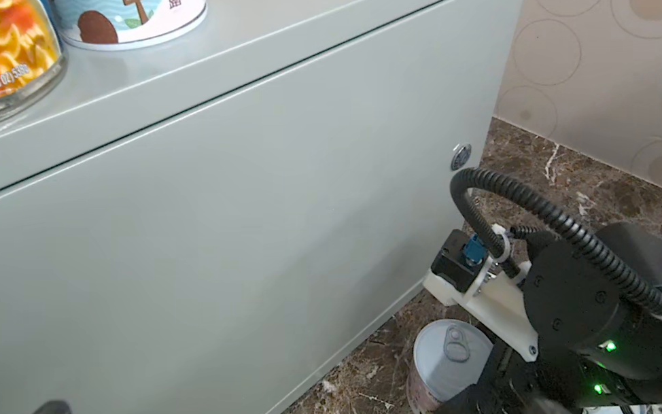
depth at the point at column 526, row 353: 34 cm
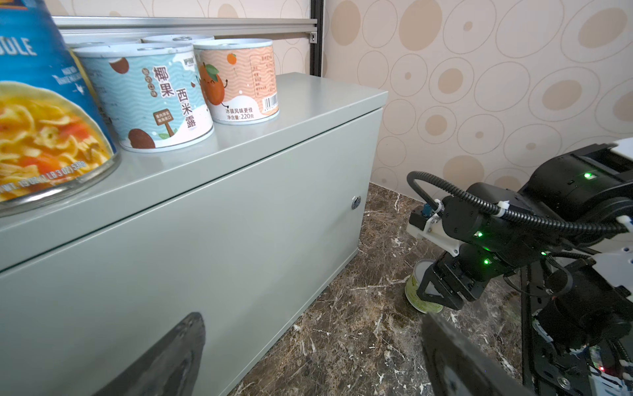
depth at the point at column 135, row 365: 7 cm
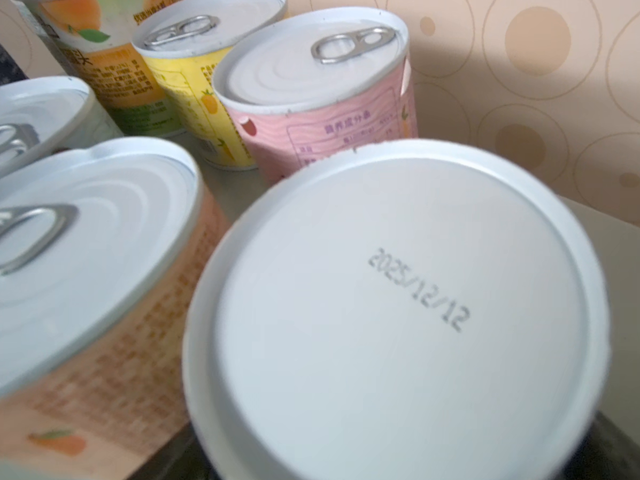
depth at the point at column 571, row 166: 33 cm
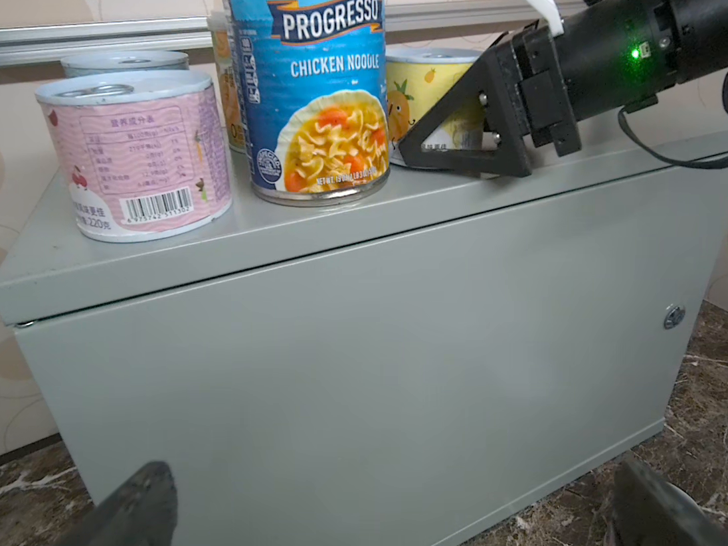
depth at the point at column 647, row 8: 21 cm
